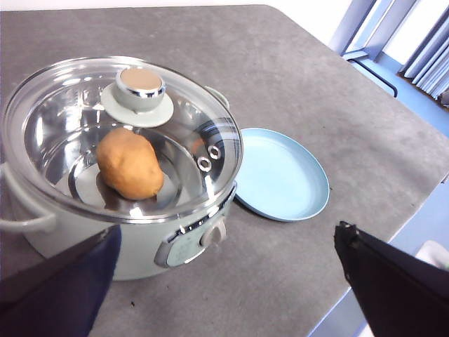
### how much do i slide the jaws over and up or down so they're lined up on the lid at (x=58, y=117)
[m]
left 0.191 m, then up 0.000 m

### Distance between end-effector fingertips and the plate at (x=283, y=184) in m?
approximately 0.427 m

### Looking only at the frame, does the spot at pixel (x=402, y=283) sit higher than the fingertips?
no

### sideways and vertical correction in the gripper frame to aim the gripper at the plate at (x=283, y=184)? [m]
right 0.092 m, then down 0.145 m

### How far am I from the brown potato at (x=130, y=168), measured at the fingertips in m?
approximately 0.244 m

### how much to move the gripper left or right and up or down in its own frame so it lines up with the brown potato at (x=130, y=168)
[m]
left 0.109 m, then down 0.051 m

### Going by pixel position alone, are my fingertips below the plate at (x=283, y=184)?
yes

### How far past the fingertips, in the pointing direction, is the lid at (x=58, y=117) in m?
approximately 0.241 m

